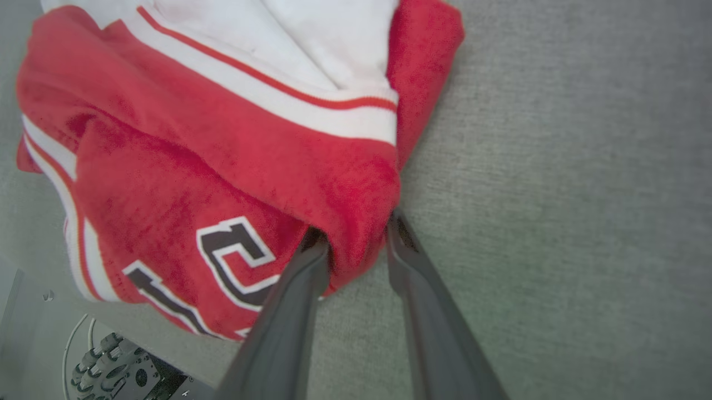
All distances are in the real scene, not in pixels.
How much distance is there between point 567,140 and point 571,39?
0.04 meters

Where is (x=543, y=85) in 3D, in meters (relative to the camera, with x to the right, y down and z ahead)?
(0.070, -0.041, 0.099)

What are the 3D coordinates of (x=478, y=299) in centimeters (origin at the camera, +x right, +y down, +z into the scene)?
(4.4, 3.7, 9.5)

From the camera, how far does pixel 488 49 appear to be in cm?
10.6

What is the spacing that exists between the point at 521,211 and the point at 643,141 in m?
0.05

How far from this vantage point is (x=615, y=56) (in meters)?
0.09

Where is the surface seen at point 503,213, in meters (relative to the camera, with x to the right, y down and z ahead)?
(0.053, 0.006, 0.096)

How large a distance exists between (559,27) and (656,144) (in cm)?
5.3

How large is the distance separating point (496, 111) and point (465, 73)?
0.067ft

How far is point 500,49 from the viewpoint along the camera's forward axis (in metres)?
0.10

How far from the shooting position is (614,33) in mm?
91

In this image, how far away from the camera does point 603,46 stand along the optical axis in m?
0.09

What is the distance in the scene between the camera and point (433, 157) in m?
0.11

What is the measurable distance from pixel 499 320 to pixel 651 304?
0.05 m

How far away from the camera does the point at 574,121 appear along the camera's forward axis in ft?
0.31

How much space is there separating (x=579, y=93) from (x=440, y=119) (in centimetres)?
4.9

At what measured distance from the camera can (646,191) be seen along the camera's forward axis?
84 millimetres

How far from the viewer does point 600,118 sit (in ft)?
0.30
